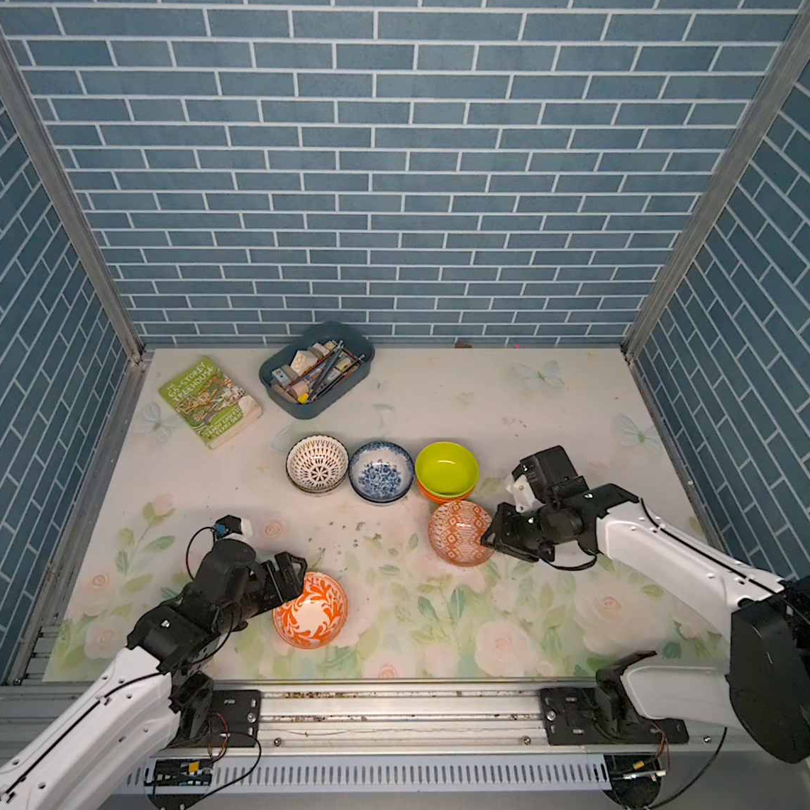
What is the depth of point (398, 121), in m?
0.87
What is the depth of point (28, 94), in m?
0.83
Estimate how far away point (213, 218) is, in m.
1.01
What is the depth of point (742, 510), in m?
0.92
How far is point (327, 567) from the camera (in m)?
0.90
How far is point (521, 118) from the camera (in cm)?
87.3
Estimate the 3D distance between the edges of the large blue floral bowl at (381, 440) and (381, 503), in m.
0.12
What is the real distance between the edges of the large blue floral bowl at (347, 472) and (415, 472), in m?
0.12
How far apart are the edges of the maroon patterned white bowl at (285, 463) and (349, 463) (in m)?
0.12
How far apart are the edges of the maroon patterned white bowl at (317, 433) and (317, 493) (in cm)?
11.1
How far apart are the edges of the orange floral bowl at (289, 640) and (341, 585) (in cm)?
11.3
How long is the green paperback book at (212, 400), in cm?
21.4
